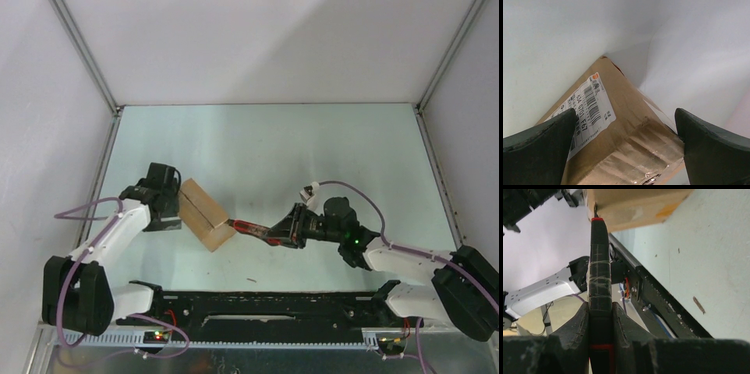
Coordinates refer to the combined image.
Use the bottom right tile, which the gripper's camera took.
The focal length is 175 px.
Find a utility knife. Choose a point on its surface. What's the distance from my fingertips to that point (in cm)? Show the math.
Where the fingertips would meet: pixel (601, 304), depth: about 14.9 cm
Utility knife: pixel (599, 267), depth: about 13.8 cm
Ahead = object depth - fingertip depth = 13.8 - 14.9 = -1.1 cm
Right of the fingertips: about -0.2 cm
Down from the fingertips: about -3.1 cm
Total distance = sqrt(ahead^2 + right^2 + down^2) = sqrt((-1.1)^2 + (-0.2)^2 + (-3.1)^2) = 3.3 cm
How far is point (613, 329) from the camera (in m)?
0.10
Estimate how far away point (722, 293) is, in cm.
20.3
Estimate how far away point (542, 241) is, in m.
0.69
